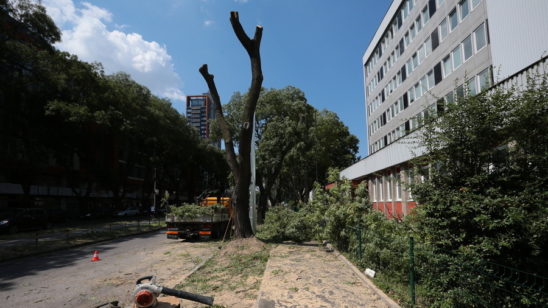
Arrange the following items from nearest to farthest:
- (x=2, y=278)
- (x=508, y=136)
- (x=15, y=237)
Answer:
(x=508, y=136) → (x=2, y=278) → (x=15, y=237)

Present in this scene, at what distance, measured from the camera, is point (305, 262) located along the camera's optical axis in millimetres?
9359

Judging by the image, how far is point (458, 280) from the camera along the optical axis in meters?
4.78

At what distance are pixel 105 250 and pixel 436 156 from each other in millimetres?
13263

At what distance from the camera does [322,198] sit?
12.3 m

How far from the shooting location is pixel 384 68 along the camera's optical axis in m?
38.6

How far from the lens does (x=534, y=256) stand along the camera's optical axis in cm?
470

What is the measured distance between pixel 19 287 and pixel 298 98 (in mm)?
29784

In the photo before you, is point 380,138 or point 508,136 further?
point 380,138

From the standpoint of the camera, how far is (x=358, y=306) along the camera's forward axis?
5664 mm

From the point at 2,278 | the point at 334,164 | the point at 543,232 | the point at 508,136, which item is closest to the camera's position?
the point at 543,232

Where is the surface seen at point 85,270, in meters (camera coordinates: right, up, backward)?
(-5.37, -3.32, -10.00)

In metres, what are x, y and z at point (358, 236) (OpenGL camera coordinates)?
(2.12, -2.07, -8.82)

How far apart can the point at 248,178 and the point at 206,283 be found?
22.4 ft

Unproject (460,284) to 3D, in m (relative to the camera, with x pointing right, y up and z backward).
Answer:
(2.55, -1.78, -4.79)

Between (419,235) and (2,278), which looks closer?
(419,235)

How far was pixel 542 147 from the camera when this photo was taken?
4969mm

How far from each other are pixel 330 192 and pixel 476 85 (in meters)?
14.8

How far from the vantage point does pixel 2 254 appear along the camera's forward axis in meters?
12.2

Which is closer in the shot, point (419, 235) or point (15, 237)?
point (419, 235)

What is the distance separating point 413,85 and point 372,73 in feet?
49.4

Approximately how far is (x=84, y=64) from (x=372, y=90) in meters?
32.1

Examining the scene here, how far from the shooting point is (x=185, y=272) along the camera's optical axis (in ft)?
30.8
